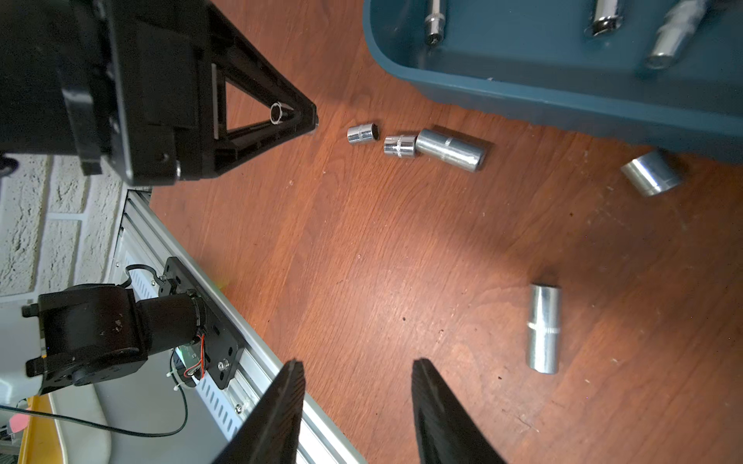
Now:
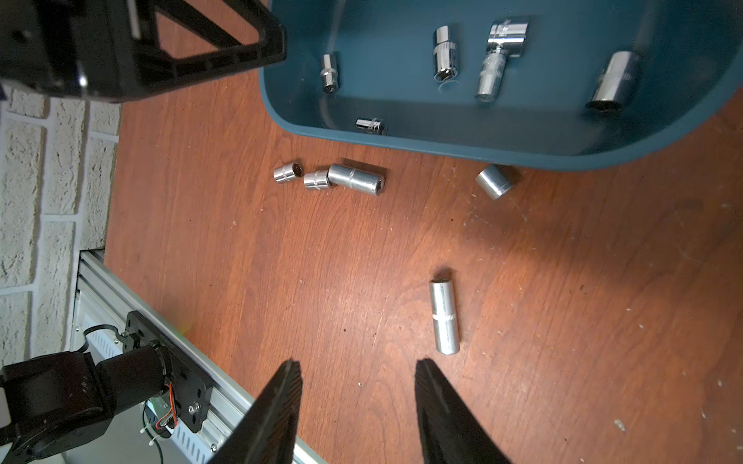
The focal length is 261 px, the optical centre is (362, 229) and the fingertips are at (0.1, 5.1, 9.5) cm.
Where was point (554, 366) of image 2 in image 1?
[691, 418]
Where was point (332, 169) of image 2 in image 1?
[422, 135]
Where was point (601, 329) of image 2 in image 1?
out of view
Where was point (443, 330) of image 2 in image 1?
[540, 343]
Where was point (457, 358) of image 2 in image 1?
[549, 379]
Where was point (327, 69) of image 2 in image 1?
[435, 14]
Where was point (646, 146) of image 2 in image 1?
out of view
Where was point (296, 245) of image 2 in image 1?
[359, 216]
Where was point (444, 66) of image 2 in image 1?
[605, 14]
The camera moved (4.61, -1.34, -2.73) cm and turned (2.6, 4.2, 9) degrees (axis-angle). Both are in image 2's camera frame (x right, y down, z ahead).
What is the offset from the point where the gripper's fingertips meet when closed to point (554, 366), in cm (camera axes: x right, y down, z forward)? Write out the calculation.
Match in image 1: (691, 418)
Lens distortion: small
With the camera's turn undone = (691, 418) rotated by (-2.6, -4.2, -9) degrees = (678, 369)
Disparity in x = 678 − 554 = 124 px
Pixels from centre = 678 − 362 = 316 px
Depth = (focal length × move right − pixels from centre × move ahead) ÷ disparity = (261 × 4.61 − 316 × (-2.73)) ÷ 124 = (1203.21 − (-862.68)) ÷ 124 = 2065.89 ÷ 124 = 16.7 cm
Right of the camera ≈ 12.4 cm
Down from the camera ≈ 8.2 cm
From the fingertips = (right, down, depth) − fingertips = (12.4, 8.2, 16.7) − (0.1, 5.1, 9.5) = (12.3, 3.1, 7.2) cm
Would the fingertips close on that exact spot? no
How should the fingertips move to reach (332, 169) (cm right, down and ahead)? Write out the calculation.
Match in image 1: (422, 135)
Lens distortion: small
With the camera's turn undone = (422, 135) rotated by (-2.6, -4.2, -9) degrees = (387, 143)
Disparity in x = 387 − 332 = 55 px
Pixels from centre = 387 − 362 = 25 px
Depth = (focal length × move right − pixels from centre × move ahead) ÷ disparity = (261 × 4.61 − 25 × (-2.73)) ÷ 55 = (1203.21 − (-68.25)) ÷ 55 = 1271.46 ÷ 55 = 23.1 cm
Right of the camera ≈ -2.6 cm
Down from the camera ≈ -4.9 cm
From the fingertips = (right, down, depth) − fingertips = (-2.6, -4.9, 23.1) − (0.1, 5.1, 9.5) = (-2.7, -10.0, 13.6) cm
Would the fingertips close on that exact spot? no
